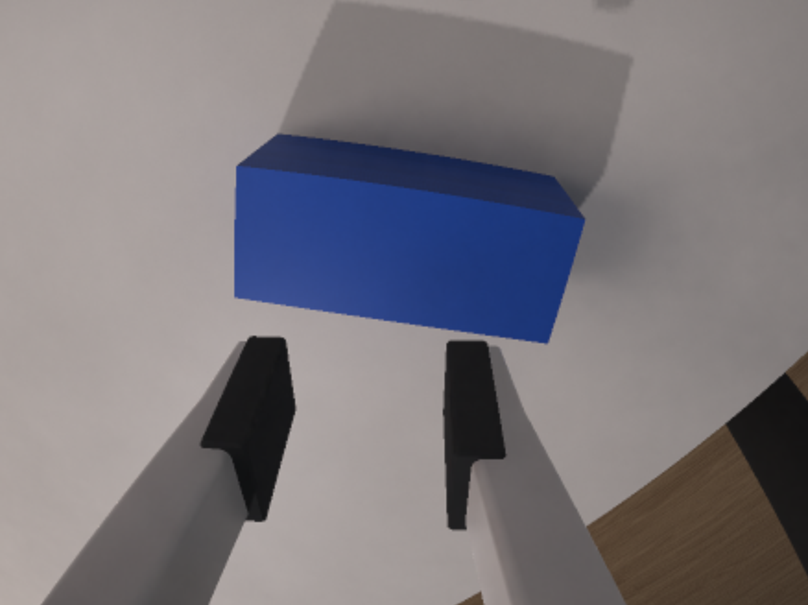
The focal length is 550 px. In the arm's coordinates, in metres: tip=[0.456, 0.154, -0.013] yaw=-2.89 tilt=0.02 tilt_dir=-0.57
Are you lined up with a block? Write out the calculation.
Block: at (403, 237)
Going straight down, the gripper lands at: (383, 283)
Gap right in the image: about 0.004 m
Gap up in the image: about 0.013 m
Image right, in the arm's axes = (cos(yaw), sin(yaw)) = (cos(-2.89), sin(-2.89)) = (-0.969, -0.249)
Image up, in the arm's axes = (-sin(yaw), cos(yaw)) = (0.249, -0.969)
Move = gap right * image right + gap up * image up = 0.004 * (-0.969, -0.249) + 0.013 * (0.249, -0.969) = (-0.001, -0.014) m
Goal = tip + move = (0.456, 0.154) + (-0.001, -0.014) = (0.455, 0.140) m
Length of the move = sqrt((-0.001)^2 + (-0.014)^2) = 0.014 m
Lined up (within 0.02 m)? 0.014 < 0.02, so yes
